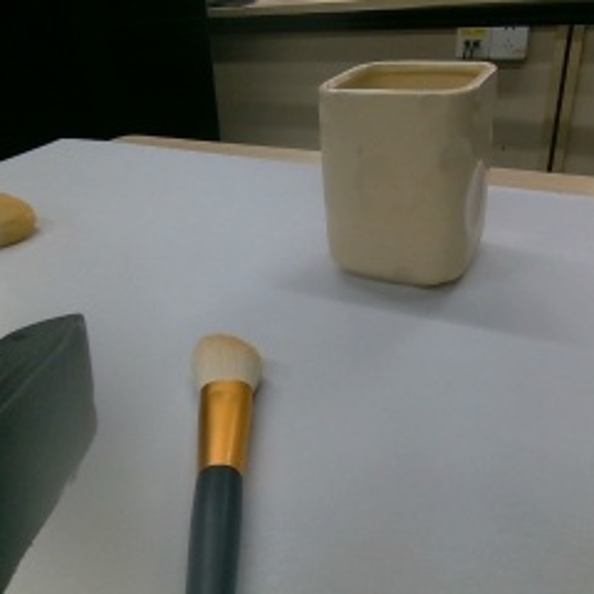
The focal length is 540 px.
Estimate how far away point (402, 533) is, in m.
0.179
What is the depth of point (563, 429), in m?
0.210
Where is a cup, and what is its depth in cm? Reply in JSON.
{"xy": [404, 110], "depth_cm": 25.4}
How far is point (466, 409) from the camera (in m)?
0.224
